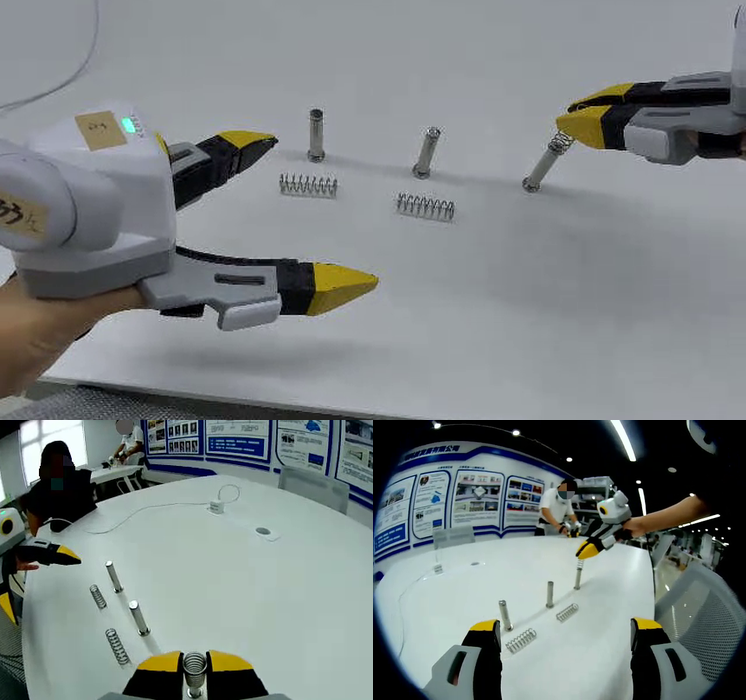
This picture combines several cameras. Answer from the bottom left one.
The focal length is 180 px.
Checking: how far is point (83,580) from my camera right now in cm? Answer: 33 cm
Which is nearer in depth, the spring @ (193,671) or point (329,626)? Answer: The spring @ (193,671)
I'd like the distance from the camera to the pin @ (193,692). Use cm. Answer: 15 cm
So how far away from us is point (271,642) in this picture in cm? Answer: 20 cm
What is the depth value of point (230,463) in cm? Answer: 237 cm
